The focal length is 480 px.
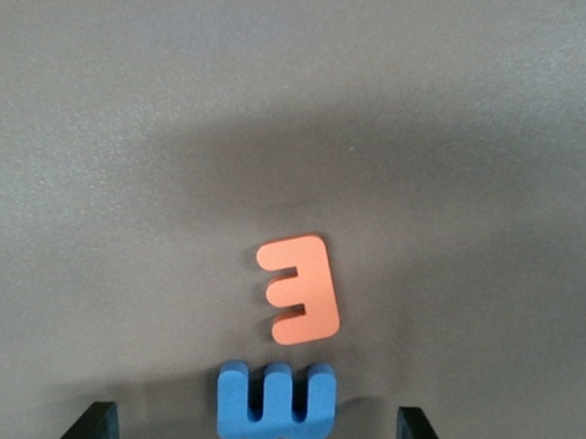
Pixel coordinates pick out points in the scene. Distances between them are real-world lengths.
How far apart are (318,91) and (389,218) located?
0.043 metres

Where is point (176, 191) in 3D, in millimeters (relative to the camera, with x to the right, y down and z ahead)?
(-35, -8, 143)

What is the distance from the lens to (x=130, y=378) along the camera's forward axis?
149mm

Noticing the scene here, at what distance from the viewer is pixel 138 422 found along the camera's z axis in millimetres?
151

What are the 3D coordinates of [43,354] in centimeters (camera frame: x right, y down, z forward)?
(-8.0, 4.3, 14.7)

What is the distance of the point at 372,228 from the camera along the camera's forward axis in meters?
0.146

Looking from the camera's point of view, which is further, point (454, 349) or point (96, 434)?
point (454, 349)

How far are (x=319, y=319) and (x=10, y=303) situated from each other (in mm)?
96

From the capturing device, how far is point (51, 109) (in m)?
0.138

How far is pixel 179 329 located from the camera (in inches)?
5.81

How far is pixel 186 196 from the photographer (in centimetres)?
14.3

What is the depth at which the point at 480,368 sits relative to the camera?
153 millimetres

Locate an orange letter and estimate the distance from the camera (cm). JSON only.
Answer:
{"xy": [299, 290], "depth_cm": 14.0}

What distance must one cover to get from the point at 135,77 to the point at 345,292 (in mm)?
90

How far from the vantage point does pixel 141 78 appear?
0.138 metres

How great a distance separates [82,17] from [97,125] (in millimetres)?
30

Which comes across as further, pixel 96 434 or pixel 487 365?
pixel 487 365
